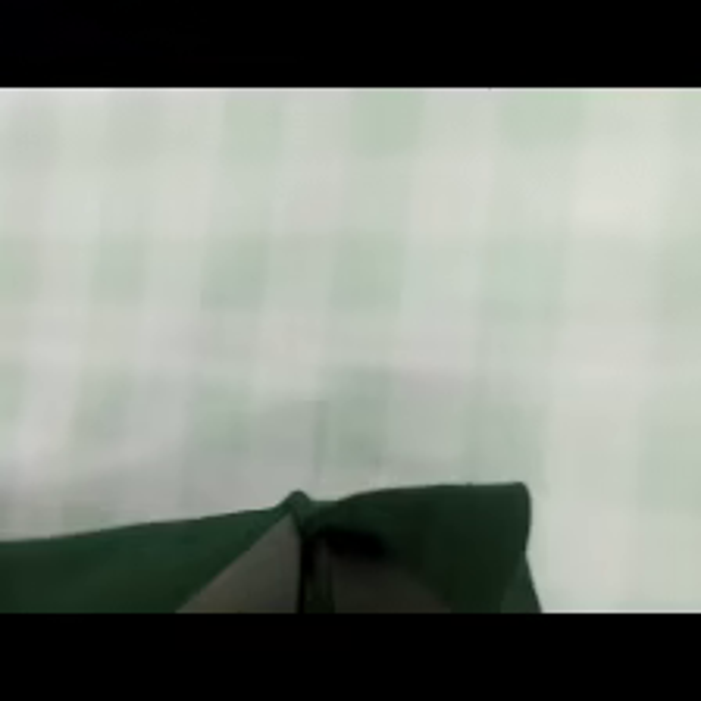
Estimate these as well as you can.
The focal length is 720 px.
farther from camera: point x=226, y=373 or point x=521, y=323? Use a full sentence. For point x=226, y=373 versus point x=521, y=323, the deeper object is point x=226, y=373.
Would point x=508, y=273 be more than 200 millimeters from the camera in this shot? Yes.
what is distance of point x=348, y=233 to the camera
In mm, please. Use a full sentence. Seen from the camera, point x=348, y=233 lies at a depth of 379 millimeters.
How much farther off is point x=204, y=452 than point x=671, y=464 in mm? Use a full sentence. From the camera, point x=204, y=452 is more distant than point x=671, y=464 by 85 millimeters.
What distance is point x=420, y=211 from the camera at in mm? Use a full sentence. The camera sees point x=420, y=211 at a depth of 366 millimeters.
